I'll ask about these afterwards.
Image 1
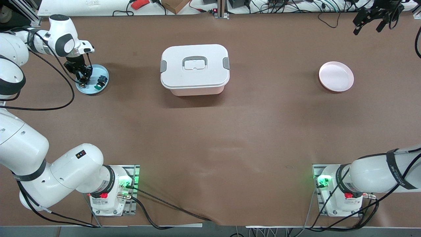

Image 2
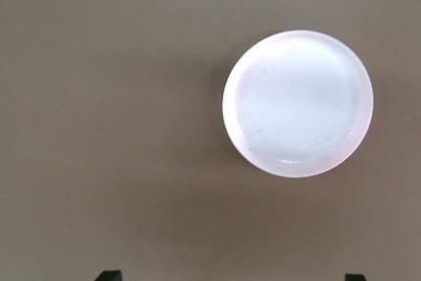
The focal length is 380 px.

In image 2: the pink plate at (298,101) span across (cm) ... 19
